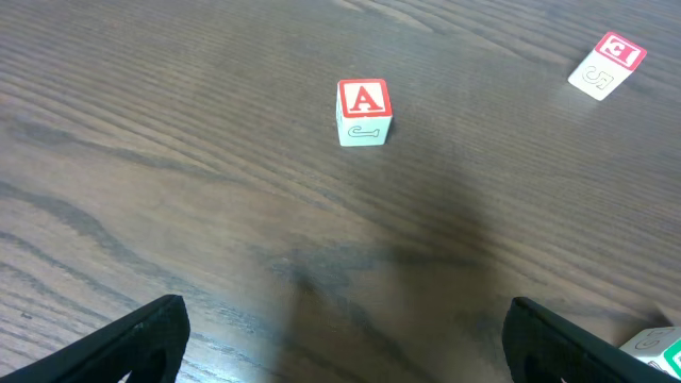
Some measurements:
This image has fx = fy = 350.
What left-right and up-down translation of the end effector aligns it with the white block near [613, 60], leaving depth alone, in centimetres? 18.8 cm to the right and 5.0 cm up.
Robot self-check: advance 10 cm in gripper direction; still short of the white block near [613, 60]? yes
